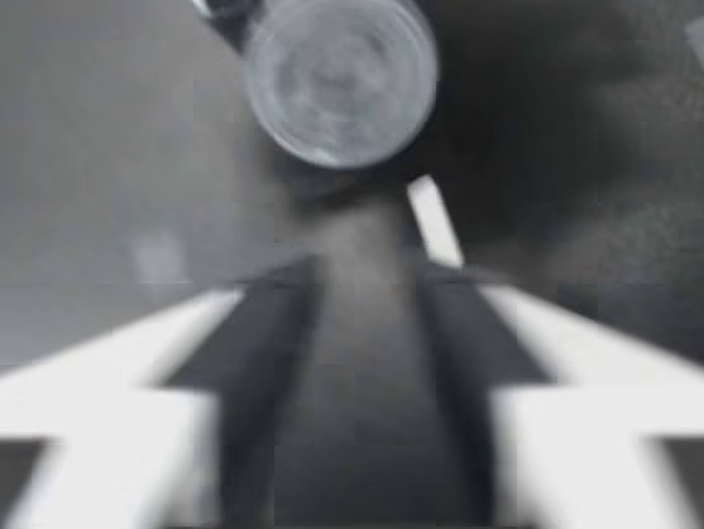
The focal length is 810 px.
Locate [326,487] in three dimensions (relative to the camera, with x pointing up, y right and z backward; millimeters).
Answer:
(-73, -8, -263)

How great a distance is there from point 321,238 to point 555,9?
11.5cm

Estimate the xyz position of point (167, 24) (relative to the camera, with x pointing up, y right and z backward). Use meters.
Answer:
(0.101, -0.078, -0.341)

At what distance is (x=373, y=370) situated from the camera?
269mm

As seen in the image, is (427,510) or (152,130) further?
(152,130)

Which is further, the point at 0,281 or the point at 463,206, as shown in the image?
the point at 0,281

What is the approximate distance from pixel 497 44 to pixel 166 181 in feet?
0.451

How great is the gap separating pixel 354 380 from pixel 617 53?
14.2 centimetres

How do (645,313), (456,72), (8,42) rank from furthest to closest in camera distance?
1. (8,42)
2. (456,72)
3. (645,313)

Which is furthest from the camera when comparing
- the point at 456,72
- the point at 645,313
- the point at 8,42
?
the point at 8,42

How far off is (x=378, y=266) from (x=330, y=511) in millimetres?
84

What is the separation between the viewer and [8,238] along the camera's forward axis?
0.340 m

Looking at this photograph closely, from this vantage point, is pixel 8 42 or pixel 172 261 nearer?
pixel 172 261

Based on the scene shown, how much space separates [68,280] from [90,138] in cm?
6.2

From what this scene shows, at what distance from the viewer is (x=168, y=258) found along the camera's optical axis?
0.311 metres

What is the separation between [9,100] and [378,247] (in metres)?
0.192

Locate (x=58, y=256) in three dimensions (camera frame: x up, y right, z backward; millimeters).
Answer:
(3, -120, -329)

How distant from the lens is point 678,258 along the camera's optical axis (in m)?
0.248

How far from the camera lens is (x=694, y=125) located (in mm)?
258

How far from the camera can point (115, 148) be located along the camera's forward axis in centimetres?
33.3

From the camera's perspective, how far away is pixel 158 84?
0.335 meters

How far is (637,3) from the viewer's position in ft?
0.903

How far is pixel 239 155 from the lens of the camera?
312mm
